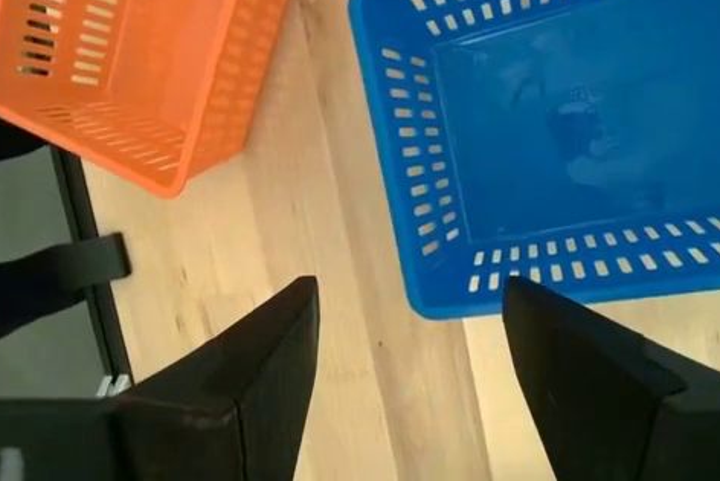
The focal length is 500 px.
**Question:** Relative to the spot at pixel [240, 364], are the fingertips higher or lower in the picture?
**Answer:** Higher.

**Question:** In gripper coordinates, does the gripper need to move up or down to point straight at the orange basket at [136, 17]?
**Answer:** Up.

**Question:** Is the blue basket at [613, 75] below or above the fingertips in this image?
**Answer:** Above.

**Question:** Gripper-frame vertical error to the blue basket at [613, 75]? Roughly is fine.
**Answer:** Up 4 centimetres.

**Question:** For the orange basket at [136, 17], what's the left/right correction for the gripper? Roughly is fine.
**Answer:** Left 13 centimetres.

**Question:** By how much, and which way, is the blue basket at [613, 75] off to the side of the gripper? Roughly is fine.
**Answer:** Right 8 centimetres.

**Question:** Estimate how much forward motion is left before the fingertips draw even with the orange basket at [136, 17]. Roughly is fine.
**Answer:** 18 centimetres.

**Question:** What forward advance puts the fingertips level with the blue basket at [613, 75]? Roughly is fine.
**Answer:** 10 centimetres.

